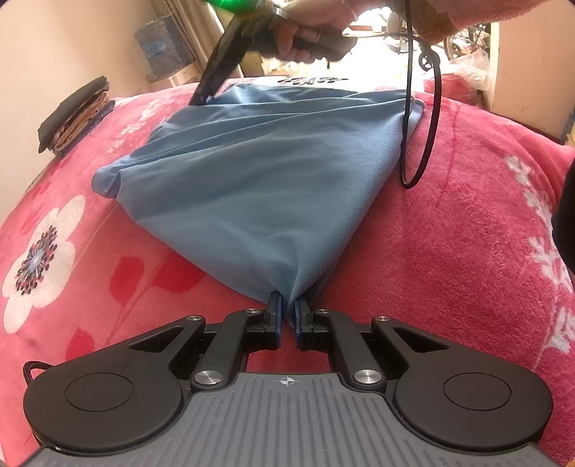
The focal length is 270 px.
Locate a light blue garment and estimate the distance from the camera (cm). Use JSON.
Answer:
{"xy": [259, 172], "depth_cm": 19.8}

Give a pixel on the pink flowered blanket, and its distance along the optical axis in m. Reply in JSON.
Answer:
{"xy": [467, 234], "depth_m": 0.157}

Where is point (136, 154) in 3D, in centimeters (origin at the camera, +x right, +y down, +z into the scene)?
(-17.6, -9.5, 26.8)

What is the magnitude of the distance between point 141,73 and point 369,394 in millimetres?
2000

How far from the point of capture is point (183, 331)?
0.273 ft

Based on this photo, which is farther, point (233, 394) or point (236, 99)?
point (236, 99)

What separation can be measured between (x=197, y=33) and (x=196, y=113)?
4.976ft

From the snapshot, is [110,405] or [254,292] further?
[254,292]

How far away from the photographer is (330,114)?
228 millimetres

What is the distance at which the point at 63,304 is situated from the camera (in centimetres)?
21.3

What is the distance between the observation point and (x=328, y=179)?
18.3 cm

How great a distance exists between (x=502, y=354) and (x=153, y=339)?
0.176m

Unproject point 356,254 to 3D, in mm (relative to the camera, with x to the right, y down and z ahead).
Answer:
(44, 12, 171)

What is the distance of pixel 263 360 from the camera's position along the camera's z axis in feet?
0.480

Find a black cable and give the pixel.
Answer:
[420, 143]

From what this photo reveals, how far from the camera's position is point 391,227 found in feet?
0.576

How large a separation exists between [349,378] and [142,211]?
0.738 feet

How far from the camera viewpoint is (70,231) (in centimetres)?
28.4

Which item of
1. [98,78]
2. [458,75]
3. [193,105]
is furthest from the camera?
[458,75]

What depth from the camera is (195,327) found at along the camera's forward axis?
3.39 inches
